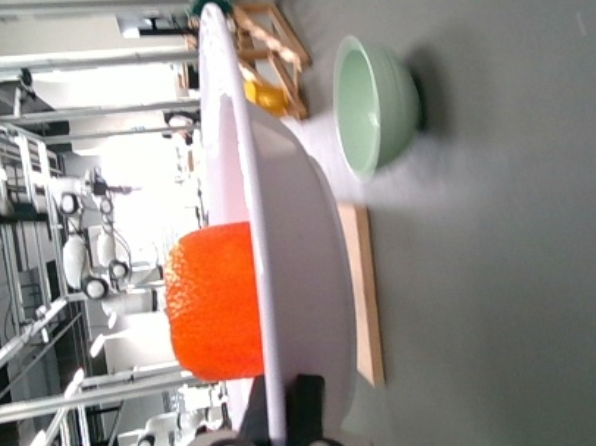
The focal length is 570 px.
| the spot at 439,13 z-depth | 47.8 cm. |
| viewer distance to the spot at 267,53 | 107.1 cm. |
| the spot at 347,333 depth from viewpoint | 17.3 cm. |
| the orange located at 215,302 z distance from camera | 19.2 cm. |
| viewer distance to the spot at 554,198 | 35.8 cm. |
